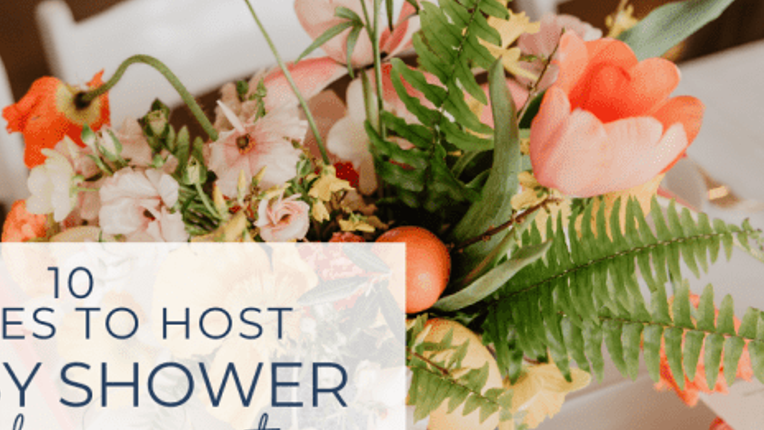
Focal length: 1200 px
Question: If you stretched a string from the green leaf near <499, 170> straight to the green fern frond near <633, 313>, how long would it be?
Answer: 11.0 cm.

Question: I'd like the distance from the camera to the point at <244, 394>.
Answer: 65.8 cm.

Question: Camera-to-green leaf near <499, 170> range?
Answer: 64.2 cm.

